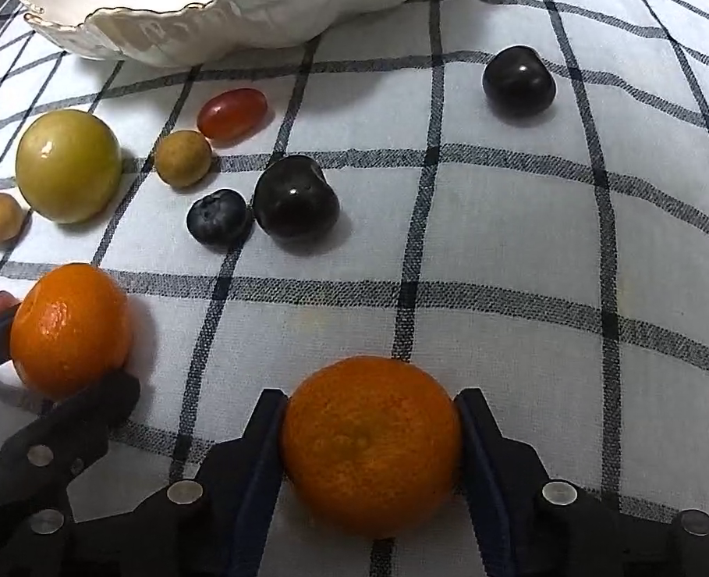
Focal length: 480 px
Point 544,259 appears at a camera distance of 0.143 m.
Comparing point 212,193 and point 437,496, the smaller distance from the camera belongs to point 437,496.
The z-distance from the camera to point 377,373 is 0.109 m.
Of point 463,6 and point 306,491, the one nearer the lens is point 306,491.
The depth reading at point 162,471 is 0.136 m.
